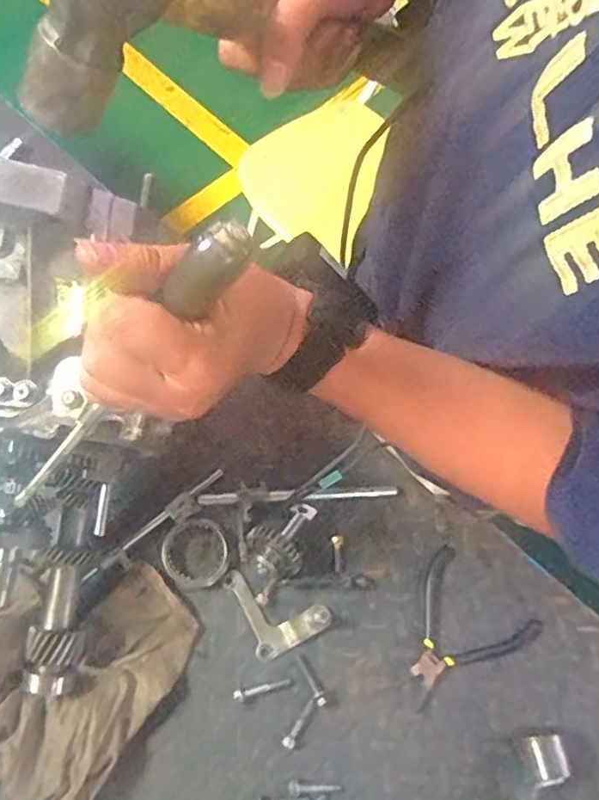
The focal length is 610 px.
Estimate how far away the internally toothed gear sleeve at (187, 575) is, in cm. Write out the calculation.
Opposite edges: (194, 518), (194, 592)
Real size ≈ 8.1 cm
Size in the image = 592 - 518 = 74 px
Depth = focal length × real size / size in the image = 610 × 8.1 / 74 = 66.8 cm
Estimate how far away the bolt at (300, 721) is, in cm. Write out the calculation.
Opposite edges: (314, 698), (285, 748)
Real size ≈ 5.7 cm
Size in the image = √((314 - 285)² + (748 - 698)²) = 58 px
Depth = focal length × real size / size in the image = 610 × 5.7 / 58 = 59.9 cm
